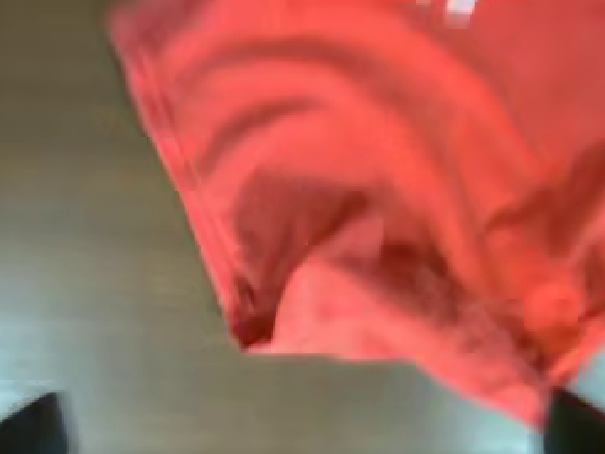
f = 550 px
<question>Please estimate the fingertips' distance from the red-orange cloth seen at 497,117.</question>
<answer>From the end effector fingertips to the red-orange cloth seen at 497,117 it is 10.1in.</answer>
